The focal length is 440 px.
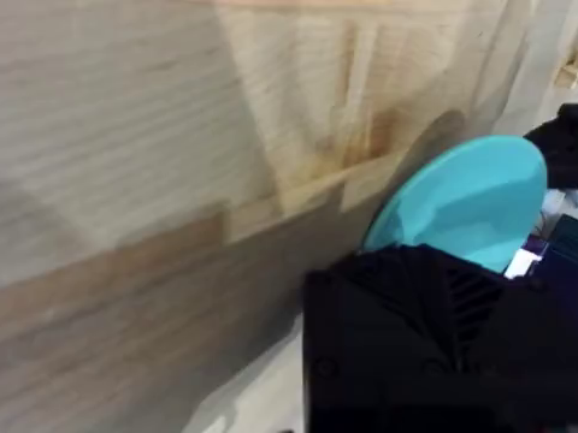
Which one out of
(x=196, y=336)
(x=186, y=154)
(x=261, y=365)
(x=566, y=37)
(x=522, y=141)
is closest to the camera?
(x=186, y=154)

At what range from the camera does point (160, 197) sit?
0.09m

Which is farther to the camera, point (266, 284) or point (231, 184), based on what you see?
point (266, 284)

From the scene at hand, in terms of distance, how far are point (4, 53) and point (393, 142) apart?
0.14 metres

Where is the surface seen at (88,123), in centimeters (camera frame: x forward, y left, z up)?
(7.1, 3.2, 1.5)

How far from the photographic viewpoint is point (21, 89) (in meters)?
0.06

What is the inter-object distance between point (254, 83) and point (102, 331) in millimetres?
63

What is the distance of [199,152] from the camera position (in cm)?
9.3

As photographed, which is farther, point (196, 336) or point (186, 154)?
point (196, 336)

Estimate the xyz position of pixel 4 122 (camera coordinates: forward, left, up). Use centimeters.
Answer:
(6.1, 4.0, 1.3)

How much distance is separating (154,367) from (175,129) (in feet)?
0.22

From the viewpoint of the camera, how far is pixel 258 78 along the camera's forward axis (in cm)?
9.7

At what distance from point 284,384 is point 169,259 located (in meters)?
0.12

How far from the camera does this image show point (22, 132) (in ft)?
0.21

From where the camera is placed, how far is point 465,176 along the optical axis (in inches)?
7.59

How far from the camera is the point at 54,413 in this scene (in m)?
0.10

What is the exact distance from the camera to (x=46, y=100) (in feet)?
0.21

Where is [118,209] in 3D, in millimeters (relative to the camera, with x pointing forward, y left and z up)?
(84, 32, 1)

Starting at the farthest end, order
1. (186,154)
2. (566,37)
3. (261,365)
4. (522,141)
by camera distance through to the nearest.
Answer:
(566,37) > (522,141) > (261,365) > (186,154)

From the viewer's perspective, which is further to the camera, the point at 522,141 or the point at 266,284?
the point at 522,141

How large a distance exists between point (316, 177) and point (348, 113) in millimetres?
22

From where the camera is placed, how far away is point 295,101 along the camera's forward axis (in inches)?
4.36

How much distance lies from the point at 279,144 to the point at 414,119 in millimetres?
86
